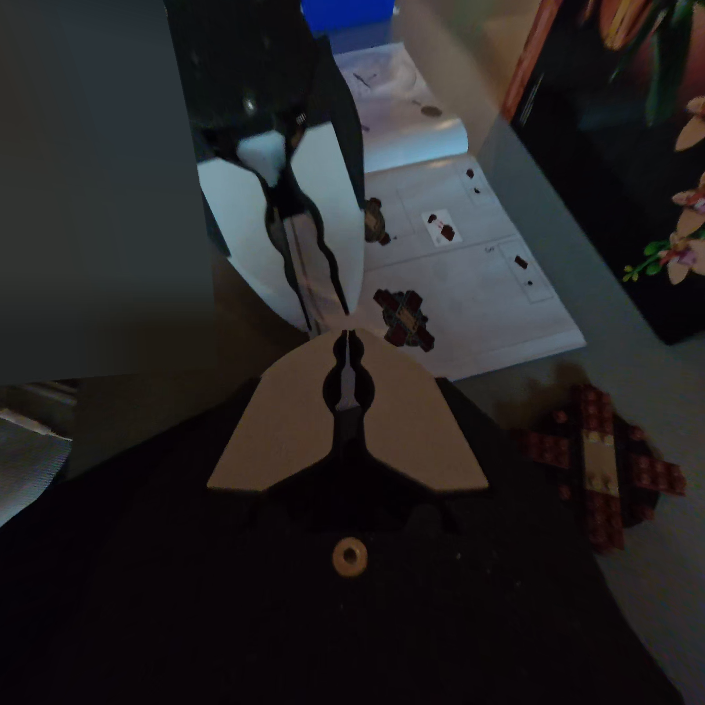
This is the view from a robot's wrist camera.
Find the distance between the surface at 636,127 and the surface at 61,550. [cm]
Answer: 39.4cm
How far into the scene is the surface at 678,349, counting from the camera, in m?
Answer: 0.193m
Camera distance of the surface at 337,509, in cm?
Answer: 15.5cm
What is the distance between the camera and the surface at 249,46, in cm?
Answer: 12.4cm
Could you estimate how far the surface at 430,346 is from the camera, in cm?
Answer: 19.8cm
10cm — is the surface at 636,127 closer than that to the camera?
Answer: nope
